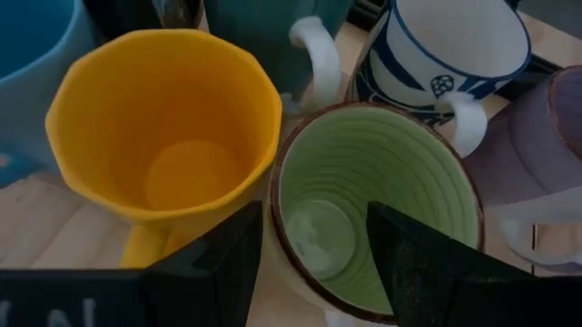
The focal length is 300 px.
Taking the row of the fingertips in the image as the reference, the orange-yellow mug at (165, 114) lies above it.
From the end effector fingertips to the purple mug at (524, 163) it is 15 cm.
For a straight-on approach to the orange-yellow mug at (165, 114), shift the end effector 9 cm to the left and 2 cm up.
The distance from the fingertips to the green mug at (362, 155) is 6 cm.
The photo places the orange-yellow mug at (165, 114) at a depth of 18 cm.
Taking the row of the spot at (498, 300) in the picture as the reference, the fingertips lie above it.
